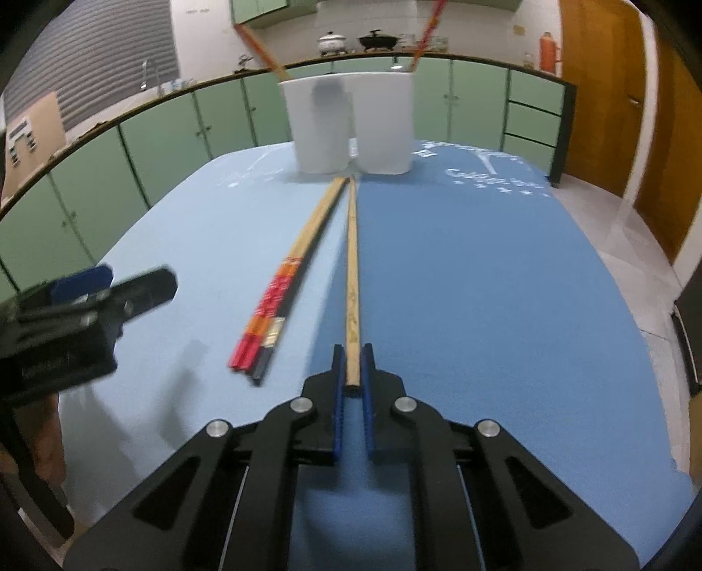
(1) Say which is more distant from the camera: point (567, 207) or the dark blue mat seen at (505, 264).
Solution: Point (567, 207).
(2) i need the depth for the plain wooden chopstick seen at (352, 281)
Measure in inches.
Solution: 6.5 inches.
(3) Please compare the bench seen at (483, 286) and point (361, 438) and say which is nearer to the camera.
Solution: Point (361, 438).
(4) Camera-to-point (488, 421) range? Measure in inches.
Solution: 2.6 inches.
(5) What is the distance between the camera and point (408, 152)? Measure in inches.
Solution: 11.0 inches.
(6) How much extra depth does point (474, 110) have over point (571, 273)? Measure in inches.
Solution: 45.3 inches.
